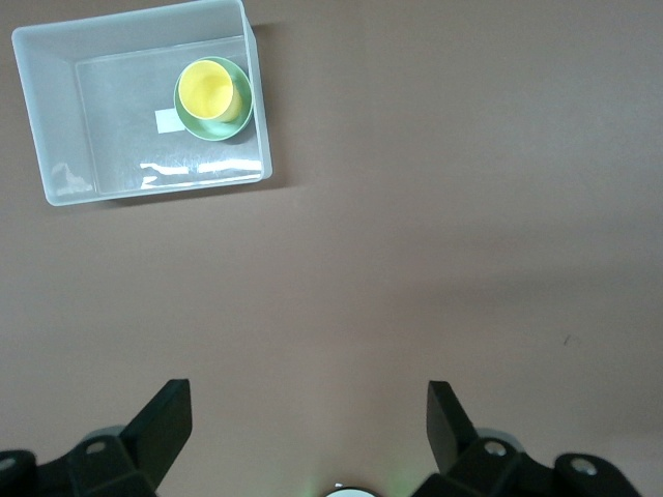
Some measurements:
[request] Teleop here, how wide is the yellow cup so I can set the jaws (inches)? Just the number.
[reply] 3.0
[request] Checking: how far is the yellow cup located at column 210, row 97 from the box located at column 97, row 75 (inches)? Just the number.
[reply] 8.9
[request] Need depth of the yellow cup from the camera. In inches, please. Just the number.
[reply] 22.4
